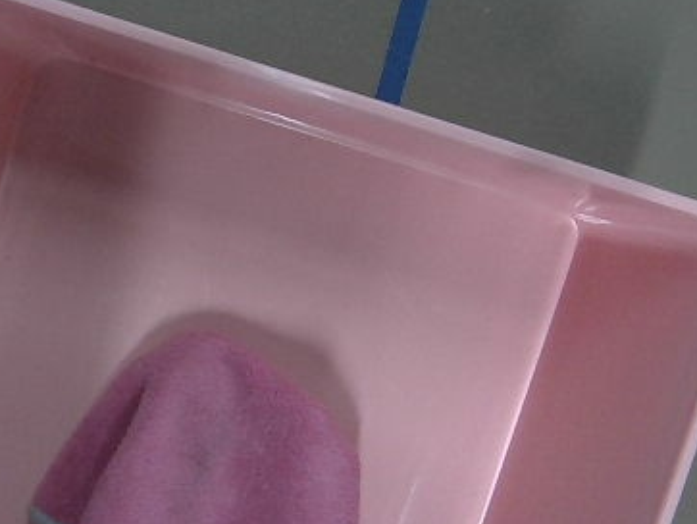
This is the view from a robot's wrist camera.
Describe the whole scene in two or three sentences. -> A pink, smooth-sided container with a raised rim fills most of the view, and a fuzzy pinkish-purple fabric item lies inside it, partly cut off by the bottom edge. Behind the container is a plain grey surface with a strip of blue running across it.
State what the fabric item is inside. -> A pink container
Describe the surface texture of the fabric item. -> Soft and fuzzy
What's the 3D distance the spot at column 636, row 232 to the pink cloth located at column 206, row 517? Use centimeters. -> 18.5 centimetres
